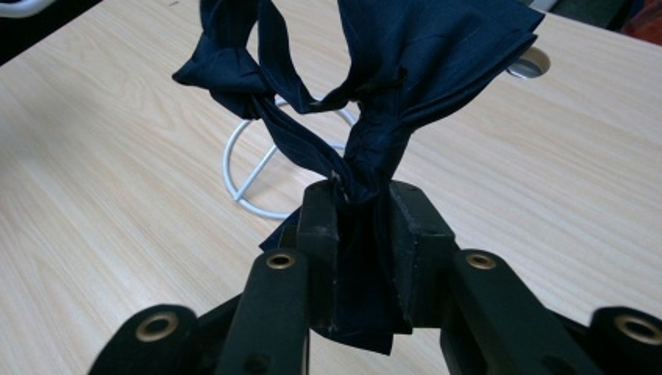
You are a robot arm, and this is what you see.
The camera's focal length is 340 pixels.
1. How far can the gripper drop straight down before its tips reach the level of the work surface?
The tips are 6.5 in up.
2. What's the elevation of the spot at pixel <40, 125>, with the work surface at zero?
It's 0.0 in up.
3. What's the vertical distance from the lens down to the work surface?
The camera is at 10.5 in.
